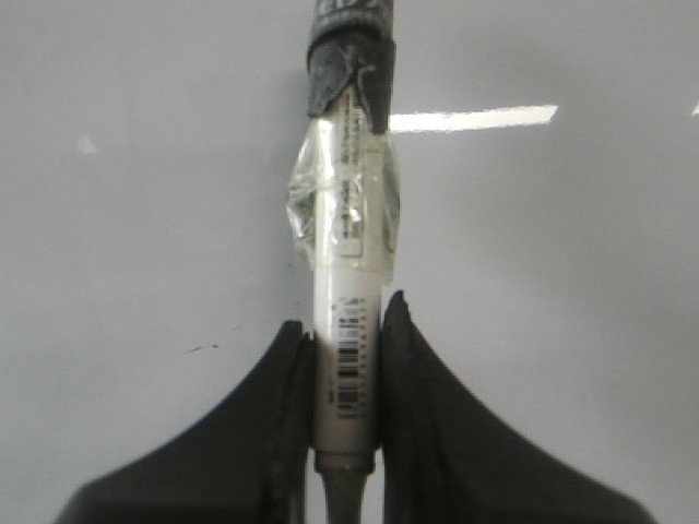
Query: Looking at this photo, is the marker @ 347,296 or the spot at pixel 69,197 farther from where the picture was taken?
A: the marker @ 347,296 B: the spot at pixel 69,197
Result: B
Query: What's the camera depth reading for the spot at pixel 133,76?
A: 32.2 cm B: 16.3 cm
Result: B
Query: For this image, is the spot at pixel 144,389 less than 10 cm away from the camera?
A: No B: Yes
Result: A
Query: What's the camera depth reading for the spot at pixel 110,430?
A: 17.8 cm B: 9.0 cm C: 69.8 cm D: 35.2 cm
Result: A
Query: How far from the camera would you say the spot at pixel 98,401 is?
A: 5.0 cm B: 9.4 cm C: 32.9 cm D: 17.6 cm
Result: D
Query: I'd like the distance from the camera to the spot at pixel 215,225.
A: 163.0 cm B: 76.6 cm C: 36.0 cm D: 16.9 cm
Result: D
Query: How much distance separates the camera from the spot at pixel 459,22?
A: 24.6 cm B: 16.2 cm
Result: B
